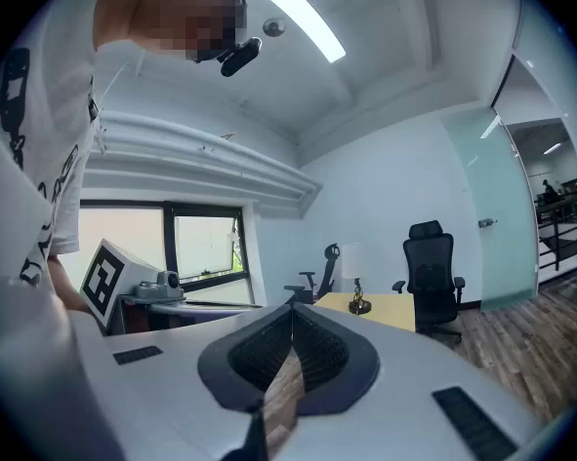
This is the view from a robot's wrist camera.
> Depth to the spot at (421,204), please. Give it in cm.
~132.9 cm
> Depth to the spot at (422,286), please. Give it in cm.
~111.9 cm
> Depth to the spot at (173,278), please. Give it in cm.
~15.8 cm
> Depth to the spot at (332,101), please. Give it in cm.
~190.2 cm
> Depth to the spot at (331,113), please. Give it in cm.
~208.7 cm
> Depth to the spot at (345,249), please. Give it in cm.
~75.3 cm
